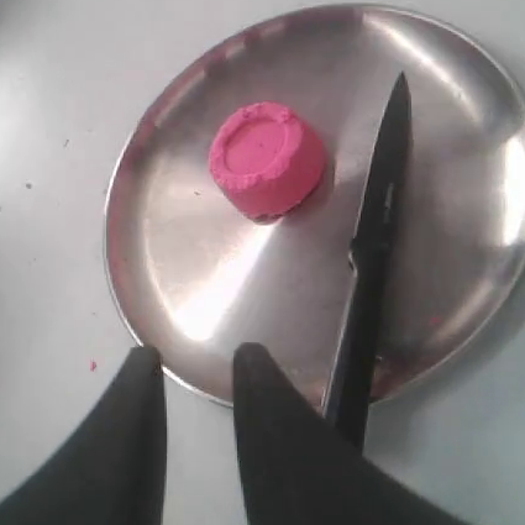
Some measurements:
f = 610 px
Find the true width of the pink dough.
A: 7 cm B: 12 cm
A: 7 cm

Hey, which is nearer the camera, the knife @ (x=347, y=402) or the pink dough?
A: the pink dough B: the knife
B: the knife

